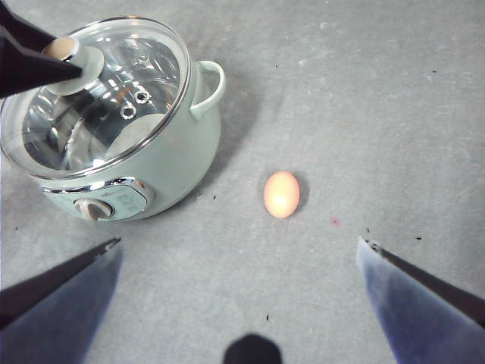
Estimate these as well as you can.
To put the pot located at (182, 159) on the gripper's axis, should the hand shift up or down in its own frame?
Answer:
down
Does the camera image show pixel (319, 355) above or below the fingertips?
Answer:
below
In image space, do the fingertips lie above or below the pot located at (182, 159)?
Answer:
below
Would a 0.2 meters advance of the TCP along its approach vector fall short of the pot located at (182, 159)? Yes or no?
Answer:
yes
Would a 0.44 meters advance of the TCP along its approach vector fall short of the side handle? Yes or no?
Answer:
no
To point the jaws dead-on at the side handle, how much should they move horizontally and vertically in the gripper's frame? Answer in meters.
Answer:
0.046 meters left, 0.029 meters up
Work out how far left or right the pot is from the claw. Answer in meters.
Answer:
0.076 meters left
